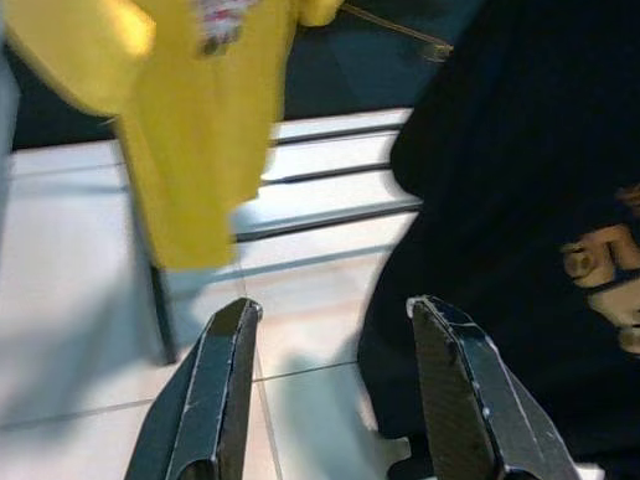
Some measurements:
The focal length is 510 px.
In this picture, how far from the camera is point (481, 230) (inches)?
around 16.9 in
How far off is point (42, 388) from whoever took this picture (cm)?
around 79.4 cm
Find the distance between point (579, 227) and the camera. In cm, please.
around 37.3 cm
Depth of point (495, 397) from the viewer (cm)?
around 7.7 cm
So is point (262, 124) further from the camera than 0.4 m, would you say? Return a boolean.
true
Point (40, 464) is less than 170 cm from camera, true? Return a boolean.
true
